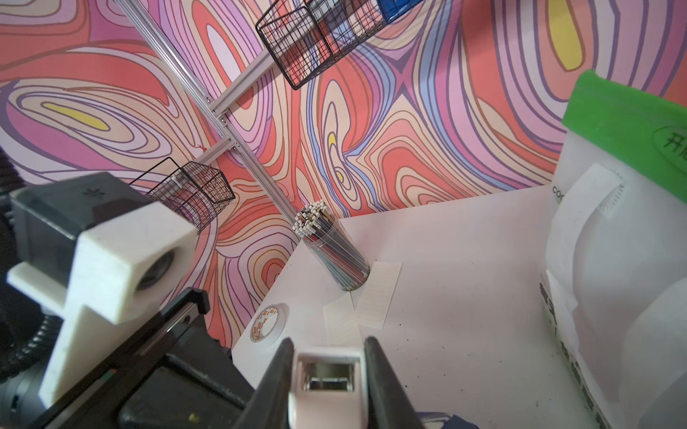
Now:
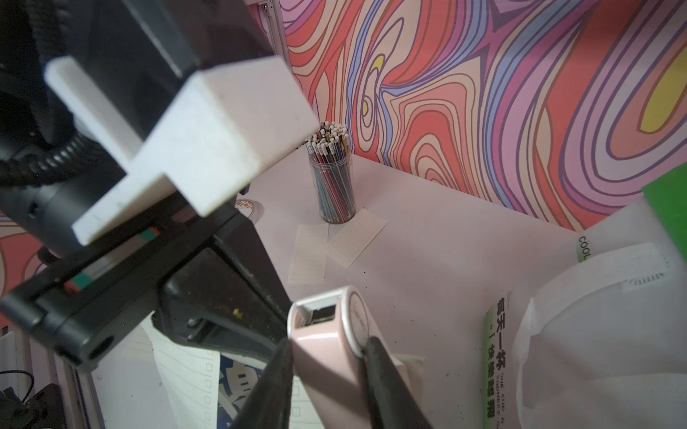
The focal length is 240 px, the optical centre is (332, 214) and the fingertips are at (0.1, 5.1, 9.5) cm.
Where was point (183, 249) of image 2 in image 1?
[136, 376]
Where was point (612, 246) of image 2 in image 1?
[571, 184]
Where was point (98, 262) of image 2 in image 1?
[59, 416]
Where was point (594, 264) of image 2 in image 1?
[566, 208]
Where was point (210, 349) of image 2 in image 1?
out of view
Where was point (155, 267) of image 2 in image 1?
[108, 401]
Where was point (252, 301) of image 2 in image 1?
[209, 401]
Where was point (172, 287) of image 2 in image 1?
[125, 414]
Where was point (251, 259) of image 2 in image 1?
[204, 361]
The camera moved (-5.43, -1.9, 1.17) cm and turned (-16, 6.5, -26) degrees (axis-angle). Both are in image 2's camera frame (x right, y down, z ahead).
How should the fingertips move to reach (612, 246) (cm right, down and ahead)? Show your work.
Match in image 1: (571, 184)
Lens distortion: small
Corrected for the turn = (571, 184) rotated by (16, -6.5, 26) degrees = (529, 218)
Shift in x = 529 - 612 = -83 px
Pixels from centre = 529 - 332 = 197 px
Depth = (focal length * move right - pixels from centre * move ahead) / shift = (240 * (-5.43) - 197 * 1.17) / (-83) = (-1303.2 - 230.49) / (-83) = -1533.69 / (-83) = 18.5 cm
Right of the camera ~ 21.6 cm
Down from the camera ~ 2.3 cm
Offset = (right, down, depth) - fingertips = (21.6, 2.3, 18.5) - (0.1, 5.1, 9.5) = (21.5, -2.8, 9.0) cm
Between the fingers? no
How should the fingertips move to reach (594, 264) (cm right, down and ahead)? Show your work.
Match in image 1: (566, 208)
Lens distortion: small
Corrected for the turn = (566, 208) rotated by (16, -6.5, 26) degrees = (512, 234)
Shift in x = 512 - 594 = -82 px
Pixels from centre = 512 - 332 = 180 px
Depth = (focal length * move right - pixels from centre * move ahead) / shift = (240 * (-5.43) - 180 * 1.17) / (-82) = (-1303.2 - 210.6) / (-82) = -1513.8 / (-82) = 18.5 cm
Right of the camera ~ 20.2 cm
Down from the camera ~ 3.6 cm
Offset = (right, down, depth) - fingertips = (20.2, 3.6, 18.5) - (0.1, 5.1, 9.5) = (20.1, -1.5, 9.0) cm
Between the fingers? no
